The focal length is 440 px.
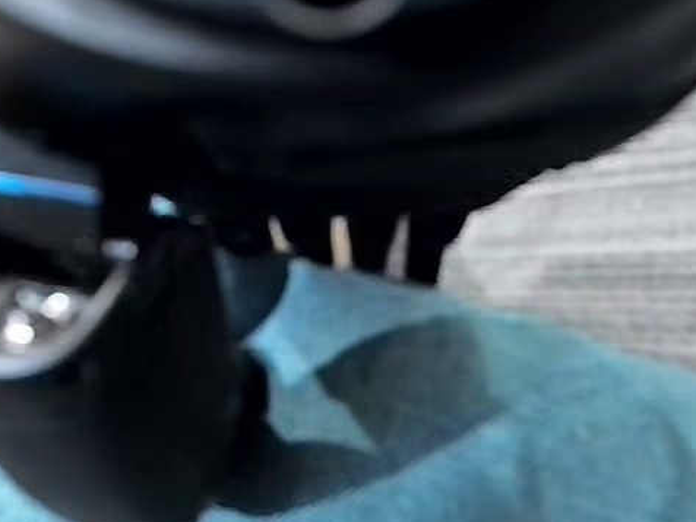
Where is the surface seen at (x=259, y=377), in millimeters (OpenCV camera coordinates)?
(-23, 31, 113)

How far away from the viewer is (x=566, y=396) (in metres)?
0.115

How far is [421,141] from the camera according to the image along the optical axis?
62 millimetres

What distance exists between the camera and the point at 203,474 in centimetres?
8.6

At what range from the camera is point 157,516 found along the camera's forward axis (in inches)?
3.11

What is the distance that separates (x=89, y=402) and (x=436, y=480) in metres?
0.078

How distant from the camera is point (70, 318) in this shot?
0.062 metres

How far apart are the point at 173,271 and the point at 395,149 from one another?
0.132 ft

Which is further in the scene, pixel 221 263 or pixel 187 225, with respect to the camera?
pixel 221 263

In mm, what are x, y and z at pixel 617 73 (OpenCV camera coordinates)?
(32, -22, 54)

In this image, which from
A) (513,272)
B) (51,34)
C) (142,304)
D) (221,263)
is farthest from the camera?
(513,272)

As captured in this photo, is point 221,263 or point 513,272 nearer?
point 221,263

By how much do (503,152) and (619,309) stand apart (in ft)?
0.926

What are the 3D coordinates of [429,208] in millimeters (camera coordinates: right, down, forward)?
(15, -10, 83)

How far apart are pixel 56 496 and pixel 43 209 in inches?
1.86

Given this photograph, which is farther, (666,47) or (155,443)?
(155,443)

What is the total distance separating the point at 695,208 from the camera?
0.290m

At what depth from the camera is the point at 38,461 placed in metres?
0.065

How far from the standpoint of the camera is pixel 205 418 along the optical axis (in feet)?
0.274

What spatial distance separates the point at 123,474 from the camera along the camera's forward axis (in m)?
0.071

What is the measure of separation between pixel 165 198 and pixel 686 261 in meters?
0.328

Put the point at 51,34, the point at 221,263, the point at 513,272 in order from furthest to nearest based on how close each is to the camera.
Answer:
the point at 513,272 > the point at 221,263 > the point at 51,34
